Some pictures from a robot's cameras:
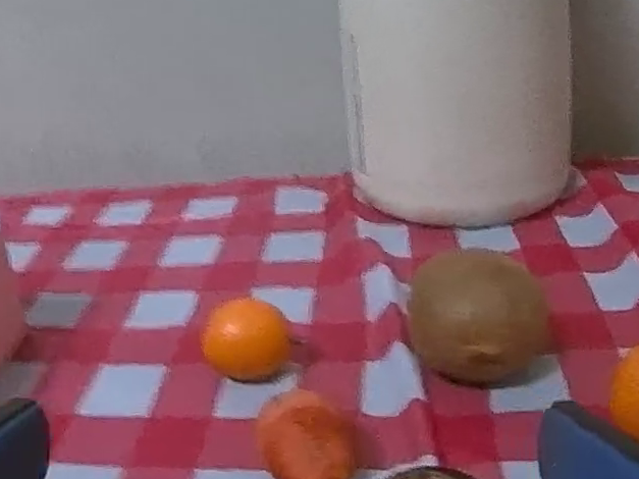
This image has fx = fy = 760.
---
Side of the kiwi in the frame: right.
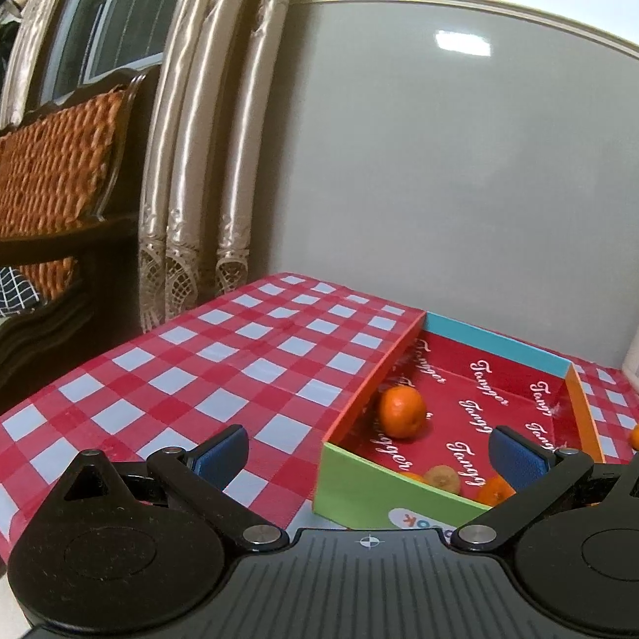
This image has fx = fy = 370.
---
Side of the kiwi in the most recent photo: right.
